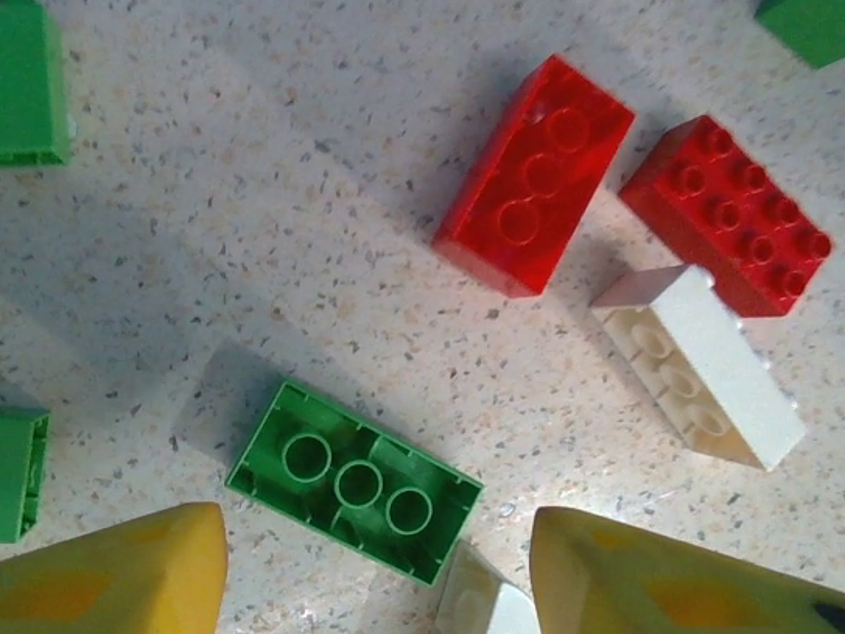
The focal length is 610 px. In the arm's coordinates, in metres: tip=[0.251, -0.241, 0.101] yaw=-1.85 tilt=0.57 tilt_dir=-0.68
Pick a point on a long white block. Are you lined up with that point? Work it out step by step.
Long white block: at (705, 365)
Where the gripper would land: (314, 456)
Error right in the picture ≈ 0.111 m
Error up in the picture ≈ 0.024 m
Picture right, in the arm's axes = (cos(yaw), sin(yaw)) = (cos(-1.85), sin(-1.85)) = (-0.276, -0.961)
Picture up, in the arm's axes = (-sin(yaw), cos(yaw)) = (0.961, -0.276)
Move = error right * picture right + error up * picture up = 0.111 * (-0.276, -0.961) + 0.024 * (0.961, -0.276) = (-0.008, -0.113) m
New position = tip + move = (0.251, -0.241) + (-0.008, -0.113) = (0.243, -0.354) m
Distance to move = sqrt((-0.008)^2 + (-0.113)^2) = 0.113 m
Lined up (within 0.02 m)? 0.113 >= 0.02, so no
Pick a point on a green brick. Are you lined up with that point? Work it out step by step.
Green brick: at (354, 480)
Where the gripper would land: (314, 456)
Error right in the picture ≈ 0.012 m
Error up in the picture ≈ -0.008 m
Picture right, in the arm's axes = (cos(yaw), sin(yaw)) = (cos(-1.85), sin(-1.85)) = (-0.276, -0.961)
Picture up, in the arm's axes = (-sin(yaw), cos(yaw)) = (0.961, -0.276)
Move = error right * picture right + error up * picture up = 0.012 * (-0.276, -0.961) + (-0.008) * (0.961, -0.276) = (-0.011, -0.009) m
New position = tip + move = (0.251, -0.241) + (-0.011, -0.009) = (0.240, -0.250) m
Distance to move = sqrt((-0.011)^2 + (-0.009)^2) = 0.014 m
Lined up (within 0.02 m)? 0.014 < 0.02, so yes
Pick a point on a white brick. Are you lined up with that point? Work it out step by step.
White brick: at (492, 628)
Where the gripper would land: (314, 456)
Error right in the picture ≈ 0.045 m
Error up in the picture ≈ -0.044 m
Picture right, in the arm's axes = (cos(yaw), sin(yaw)) = (cos(-1.85), sin(-1.85)) = (-0.276, -0.961)
Picture up, in the arm's axes = (-sin(yaw), cos(yaw)) = (0.961, -0.276)
Move = error right * picture right + error up * picture up = 0.045 * (-0.276, -0.961) + (-0.044) * (0.961, -0.276) = (-0.055, -0.031) m
New position = tip + move = (0.251, -0.241) + (-0.055, -0.031) = (0.196, -0.272) m
Distance to move = sqrt((-0.055)^2 + (-0.031)^2) = 0.063 m
Lined up (within 0.02 m)? 0.063 >= 0.02, so no
